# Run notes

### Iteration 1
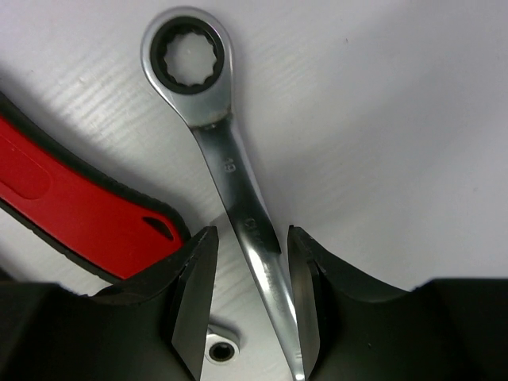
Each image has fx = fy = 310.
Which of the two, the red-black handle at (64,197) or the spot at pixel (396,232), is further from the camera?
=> the spot at pixel (396,232)
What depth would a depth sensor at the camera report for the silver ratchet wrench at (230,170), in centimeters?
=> 13.0 cm

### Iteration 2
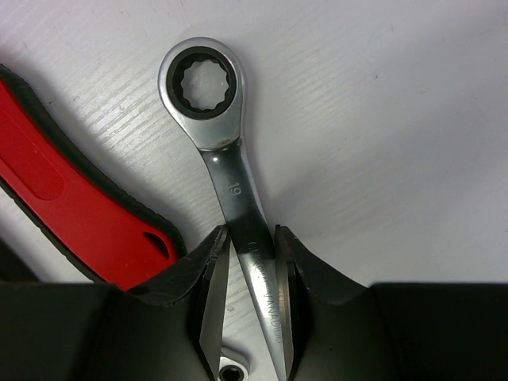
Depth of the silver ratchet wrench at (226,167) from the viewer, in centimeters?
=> 13.0 cm
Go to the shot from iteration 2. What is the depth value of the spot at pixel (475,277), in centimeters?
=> 15.1 cm

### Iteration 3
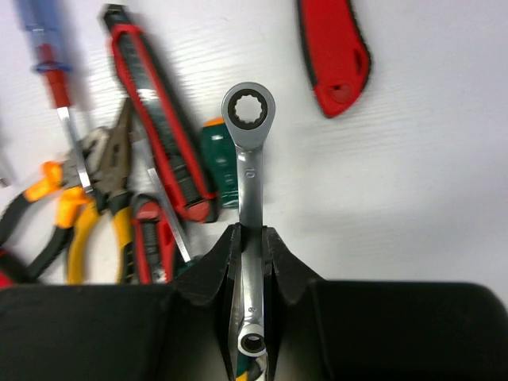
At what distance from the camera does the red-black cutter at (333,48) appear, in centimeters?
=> 18.6 cm
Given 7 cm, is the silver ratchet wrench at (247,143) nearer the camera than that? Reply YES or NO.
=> NO
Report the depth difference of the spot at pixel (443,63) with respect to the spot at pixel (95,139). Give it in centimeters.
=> -3.2 cm
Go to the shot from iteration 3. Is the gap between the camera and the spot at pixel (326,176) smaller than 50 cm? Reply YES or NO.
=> YES
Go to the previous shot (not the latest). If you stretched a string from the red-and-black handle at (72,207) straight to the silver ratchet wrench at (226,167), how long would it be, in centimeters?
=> 6.5 cm

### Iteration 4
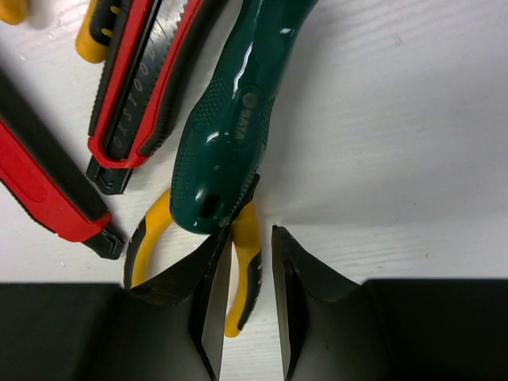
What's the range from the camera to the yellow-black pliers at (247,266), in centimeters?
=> 15.6 cm

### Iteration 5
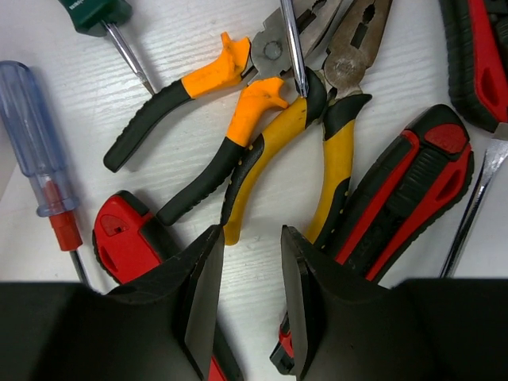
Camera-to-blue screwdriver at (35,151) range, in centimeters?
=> 16.2 cm
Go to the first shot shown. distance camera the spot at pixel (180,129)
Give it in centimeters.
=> 13.4 cm
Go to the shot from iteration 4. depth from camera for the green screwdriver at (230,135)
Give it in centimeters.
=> 11.1 cm
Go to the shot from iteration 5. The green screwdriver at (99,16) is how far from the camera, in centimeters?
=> 13.9 cm
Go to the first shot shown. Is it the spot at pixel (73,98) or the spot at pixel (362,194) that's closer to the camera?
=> the spot at pixel (73,98)
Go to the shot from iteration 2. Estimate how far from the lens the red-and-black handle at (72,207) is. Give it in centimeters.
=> 12.7 cm
